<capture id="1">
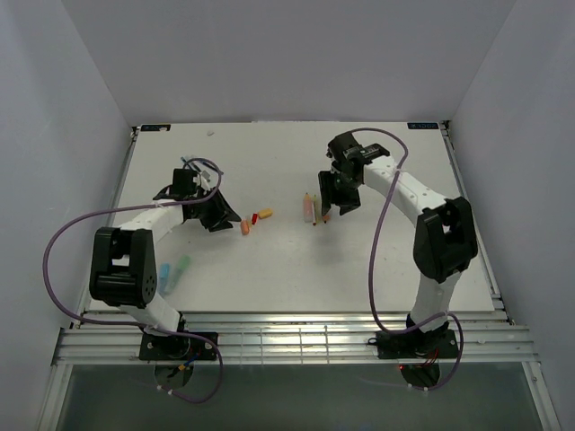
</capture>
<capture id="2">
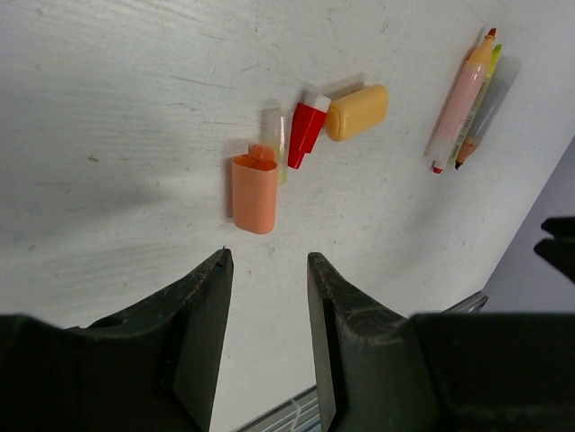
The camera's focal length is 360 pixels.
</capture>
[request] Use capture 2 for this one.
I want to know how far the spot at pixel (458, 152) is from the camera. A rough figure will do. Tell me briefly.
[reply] I'd estimate 323 millimeters.
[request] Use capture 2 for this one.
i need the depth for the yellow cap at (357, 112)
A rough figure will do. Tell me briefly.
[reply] 196 millimeters.
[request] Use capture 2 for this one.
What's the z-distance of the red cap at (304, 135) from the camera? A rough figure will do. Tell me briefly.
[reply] The depth is 188 millimeters.
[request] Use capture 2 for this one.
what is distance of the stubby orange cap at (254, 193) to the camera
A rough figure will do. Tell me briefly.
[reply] About 176 millimeters from the camera.
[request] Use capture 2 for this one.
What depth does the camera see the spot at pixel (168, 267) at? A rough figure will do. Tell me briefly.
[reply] It's about 187 millimeters away.
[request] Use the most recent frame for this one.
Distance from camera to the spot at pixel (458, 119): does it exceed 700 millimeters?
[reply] no
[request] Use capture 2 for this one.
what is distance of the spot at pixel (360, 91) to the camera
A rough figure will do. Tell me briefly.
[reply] The depth is 202 millimeters.
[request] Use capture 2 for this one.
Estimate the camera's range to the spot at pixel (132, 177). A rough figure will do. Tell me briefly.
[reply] 150 millimeters.
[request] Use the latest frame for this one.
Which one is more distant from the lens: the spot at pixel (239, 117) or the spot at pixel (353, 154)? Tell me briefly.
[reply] The spot at pixel (353, 154) is further.
